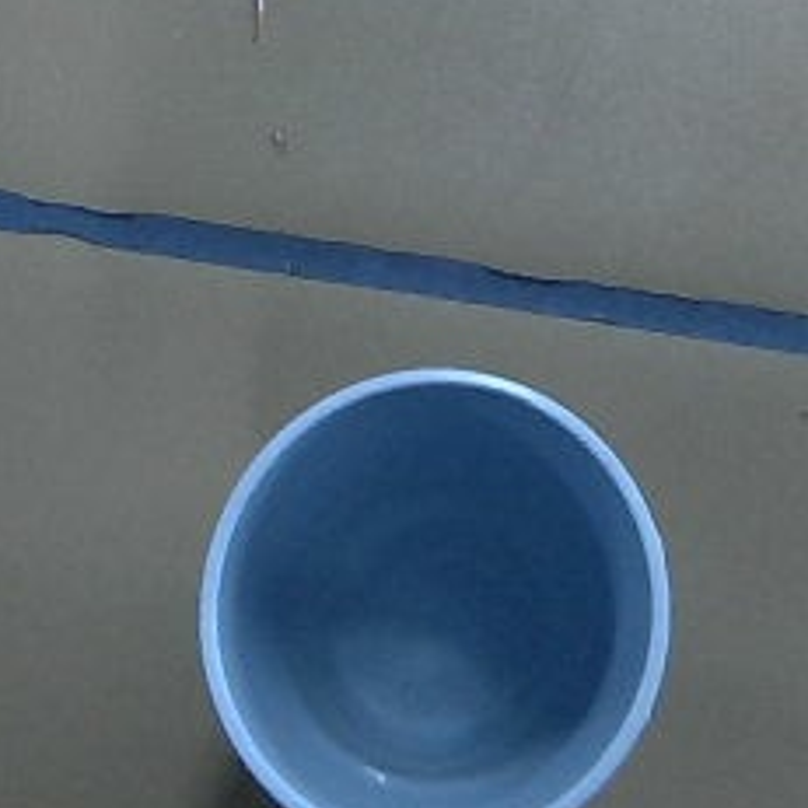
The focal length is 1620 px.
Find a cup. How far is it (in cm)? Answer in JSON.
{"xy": [431, 610], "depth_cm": 36.1}
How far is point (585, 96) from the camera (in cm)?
40.1
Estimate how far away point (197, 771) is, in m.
0.359
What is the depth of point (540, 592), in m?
0.358
